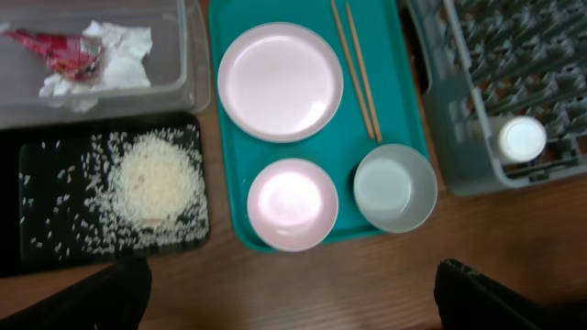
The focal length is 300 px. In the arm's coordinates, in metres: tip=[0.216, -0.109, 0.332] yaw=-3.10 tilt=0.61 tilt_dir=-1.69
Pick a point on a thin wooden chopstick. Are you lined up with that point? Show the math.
Thin wooden chopstick: at (363, 111)
Going straight down, the gripper lands at: (267, 224)
Offset right in the picture ≈ 0.147 m
Offset up in the picture ≈ 0.172 m
Picture right, in the arm's axes = (cos(yaw), sin(yaw)) = (cos(-3.10), sin(-3.10)) = (-0.999, -0.042)
Picture up, in the arm's axes = (-sin(yaw), cos(yaw)) = (0.042, -0.999)
Move = offset right · picture right + offset up · picture up = 0.147 · (-0.999, -0.042) + 0.172 · (0.042, -0.999) = (-0.140, -0.178) m
New position = tip + move = (0.216, -0.109) + (-0.140, -0.178) = (0.076, -0.287) m
Distance to move = √((-0.140)² + (-0.178)²) = 0.226 m
Lined up (within 0.02 m)? 0.226 ≥ 0.02, so no
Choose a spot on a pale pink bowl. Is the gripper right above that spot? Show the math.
Pale pink bowl: at (292, 203)
Going straight down, the gripper lands at: (267, 224)
Offset right in the picture ≈ 0.036 m
Offset up in the picture ≈ 0.030 m
Picture right, in the arm's axes = (cos(yaw), sin(yaw)) = (cos(-3.10), sin(-3.10)) = (-0.999, -0.042)
Picture up, in the arm's axes = (-sin(yaw), cos(yaw)) = (0.042, -0.999)
Move = offset right · picture right + offset up · picture up = 0.036 · (-0.999, -0.042) + 0.030 · (0.042, -0.999) = (-0.035, -0.031) m
New position = tip + move = (0.216, -0.109) + (-0.035, -0.031) = (0.181, -0.140) m
Distance to move = √((-0.035)² + (-0.031)²) = 0.047 m
Lined up (within 0.02 m)? 0.047 ≥ 0.02, so no
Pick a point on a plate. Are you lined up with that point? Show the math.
Plate: at (280, 71)
Going straight down, the gripper lands at: (267, 224)
Offset right in the picture ≈ 0.016 m
Offset up in the picture ≈ 0.231 m
Picture right, in the arm's axes = (cos(yaw), sin(yaw)) = (cos(-3.10), sin(-3.10)) = (-0.999, -0.042)
Picture up, in the arm's axes = (-sin(yaw), cos(yaw)) = (0.042, -0.999)
Move = offset right · picture right + offset up · picture up = 0.016 · (-0.999, -0.042) + 0.231 · (0.042, -0.999) = (-0.006, -0.231) m
New position = tip + move = (0.216, -0.109) + (-0.006, -0.231) = (0.210, -0.340) m
Distance to move = √((-0.006)² + (-0.231)²) = 0.231 m
Lined up (within 0.02 m)? 0.231 ≥ 0.02, so no
